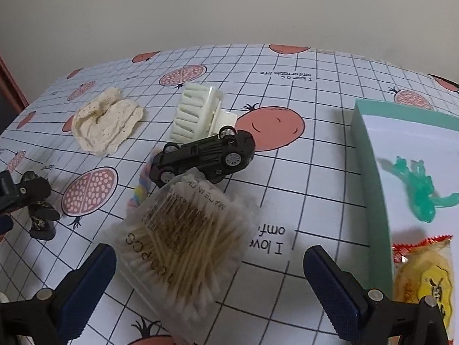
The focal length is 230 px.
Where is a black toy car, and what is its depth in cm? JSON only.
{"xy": [225, 153], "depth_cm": 14.5}
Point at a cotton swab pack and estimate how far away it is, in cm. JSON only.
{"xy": [179, 246], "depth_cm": 11.8}
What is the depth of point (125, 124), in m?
0.229
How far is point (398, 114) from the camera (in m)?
0.149
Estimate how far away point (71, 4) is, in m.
0.443
